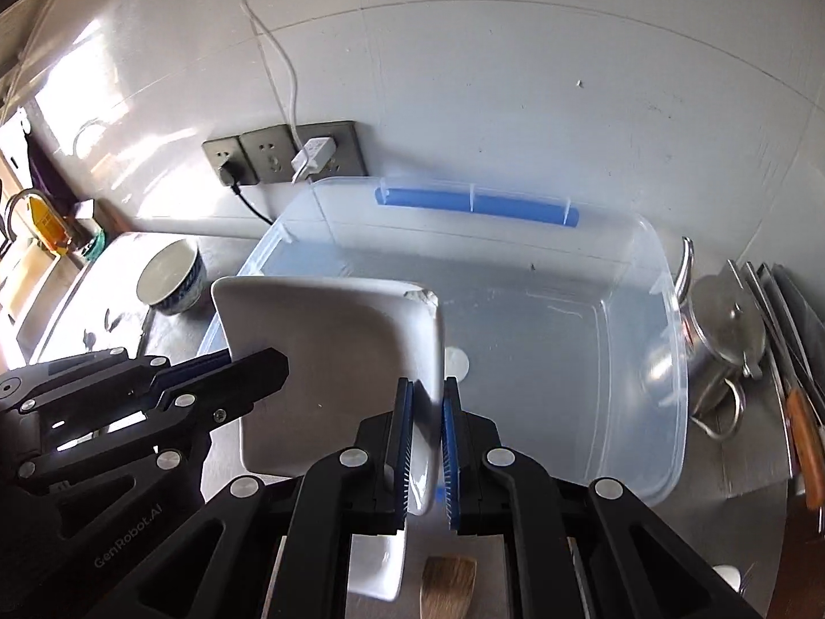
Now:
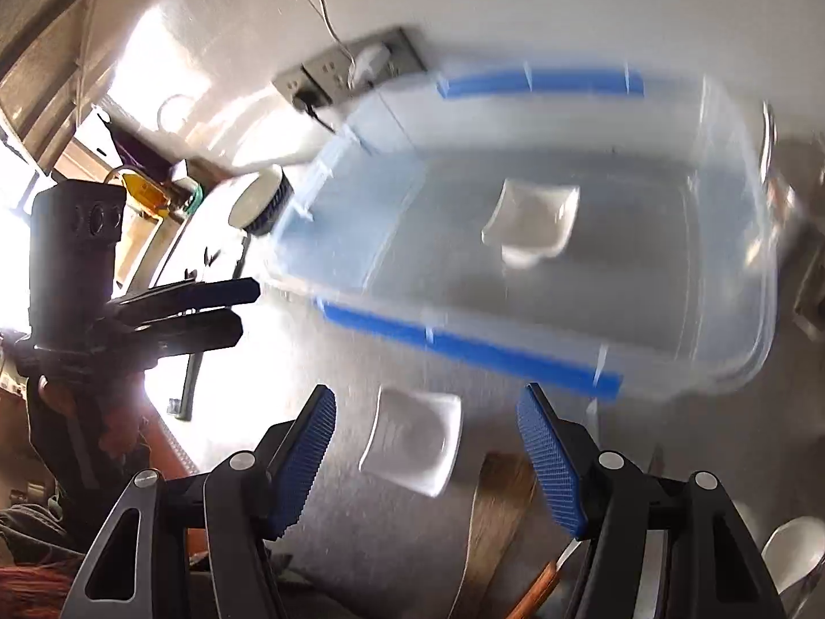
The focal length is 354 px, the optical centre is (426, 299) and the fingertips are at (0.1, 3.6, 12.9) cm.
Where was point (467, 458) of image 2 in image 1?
[410, 563]
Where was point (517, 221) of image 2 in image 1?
[438, 333]
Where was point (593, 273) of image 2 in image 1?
[510, 388]
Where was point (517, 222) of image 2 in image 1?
[438, 334]
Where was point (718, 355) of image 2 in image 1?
[629, 476]
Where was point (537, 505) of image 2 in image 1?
[479, 590]
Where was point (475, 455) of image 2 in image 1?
[417, 558]
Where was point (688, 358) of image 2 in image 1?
[597, 472]
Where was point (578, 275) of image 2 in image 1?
[497, 390]
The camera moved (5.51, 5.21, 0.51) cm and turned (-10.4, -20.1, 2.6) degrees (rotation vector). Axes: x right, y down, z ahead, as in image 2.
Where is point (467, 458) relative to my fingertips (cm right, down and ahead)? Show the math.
In image 1: (410, 563)
Lens distortion: too large to triangulate
Depth ≈ 28.5 cm
Right of the camera ≈ 3.6 cm
Down from the camera ≈ 13.8 cm
From the fingertips = (right, down, depth) - fingertips = (3.6, 13.8, 28.5) - (0.1, 3.6, 12.9) = (3.5, 10.2, 15.6) cm
Would the fingertips close on that exact spot? no
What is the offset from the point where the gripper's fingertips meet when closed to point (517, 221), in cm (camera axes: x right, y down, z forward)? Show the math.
In image 1: (438, 333)
Lens distortion: small
Without the rotation = (438, 333) rotated by (10.4, 20.1, -2.6) degrees = (570, 264)
Shift in x = 570 - 517 = 53 px
Pixels from centre = 570 - 426 = 144 px
Depth = (focal length × move right - pixels from centre × move ahead) / shift = (354 × 5.51 - 144 × 0.51) / 53 = (1950.54 - 73.44) / 53 = 1877.1 / 53 = 35.4 cm
Right of the camera ≈ 9.5 cm
Down from the camera ≈ -8.2 cm
From the fingertips = (right, down, depth) - fingertips = (9.5, -8.2, 35.4) - (0.1, 3.6, 12.9) = (9.4, -11.8, 22.5) cm
Would the fingertips close on that exact spot? no
